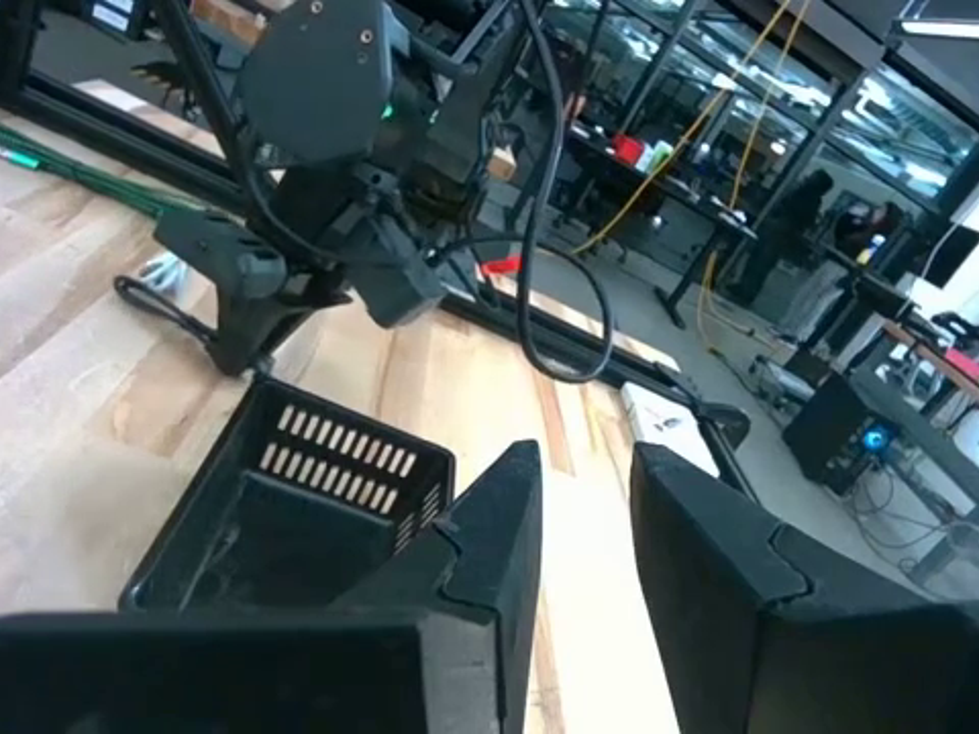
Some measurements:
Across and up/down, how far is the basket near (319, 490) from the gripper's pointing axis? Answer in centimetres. Left by 13 cm, then down by 13 cm.
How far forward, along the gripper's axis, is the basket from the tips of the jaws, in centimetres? Around 21 cm.
